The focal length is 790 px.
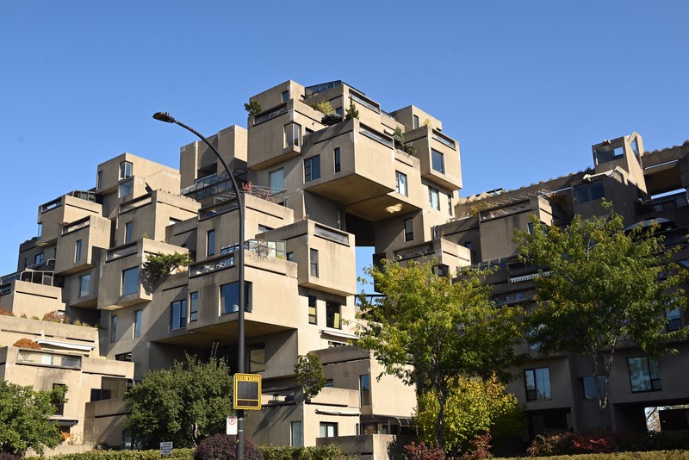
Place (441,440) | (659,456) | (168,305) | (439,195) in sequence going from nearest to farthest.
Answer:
(659,456), (441,440), (168,305), (439,195)

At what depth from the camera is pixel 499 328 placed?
112ft

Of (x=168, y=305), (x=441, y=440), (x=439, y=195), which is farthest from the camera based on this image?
(x=439, y=195)

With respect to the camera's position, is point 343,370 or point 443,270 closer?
point 343,370

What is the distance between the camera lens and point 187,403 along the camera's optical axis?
134 ft

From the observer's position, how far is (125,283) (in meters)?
55.0

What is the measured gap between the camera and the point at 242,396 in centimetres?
2139

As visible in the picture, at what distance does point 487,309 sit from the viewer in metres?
34.2

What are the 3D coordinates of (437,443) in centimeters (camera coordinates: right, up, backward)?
(431, -993, -3678)

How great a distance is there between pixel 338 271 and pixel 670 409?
82.7 feet

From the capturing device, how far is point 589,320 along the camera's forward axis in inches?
1320

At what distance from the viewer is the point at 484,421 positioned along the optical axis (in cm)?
3850

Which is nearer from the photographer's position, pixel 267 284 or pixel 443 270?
pixel 267 284

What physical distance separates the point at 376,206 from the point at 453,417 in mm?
28490

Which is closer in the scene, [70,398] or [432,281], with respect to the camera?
[432,281]

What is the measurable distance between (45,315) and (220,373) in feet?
73.4

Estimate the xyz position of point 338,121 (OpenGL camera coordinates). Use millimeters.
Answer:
(-463, 9008, -65250)

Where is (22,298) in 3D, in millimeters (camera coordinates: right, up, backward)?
(-24290, -5170, -59594)

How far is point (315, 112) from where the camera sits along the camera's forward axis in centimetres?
6500

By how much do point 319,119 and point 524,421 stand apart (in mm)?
31467

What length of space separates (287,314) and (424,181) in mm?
23799

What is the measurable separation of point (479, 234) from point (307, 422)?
29.2 m

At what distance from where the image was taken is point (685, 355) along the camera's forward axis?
136 ft
